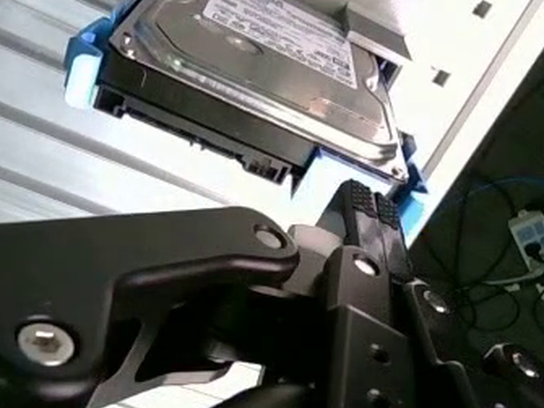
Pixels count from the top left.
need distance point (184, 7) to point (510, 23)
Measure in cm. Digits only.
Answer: 19
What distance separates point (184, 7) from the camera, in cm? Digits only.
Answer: 23
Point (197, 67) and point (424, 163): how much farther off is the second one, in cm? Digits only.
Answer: 18
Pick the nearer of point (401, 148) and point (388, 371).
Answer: point (388, 371)
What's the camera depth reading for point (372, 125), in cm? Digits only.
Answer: 22
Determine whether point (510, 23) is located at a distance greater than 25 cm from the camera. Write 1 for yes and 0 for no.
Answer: 1
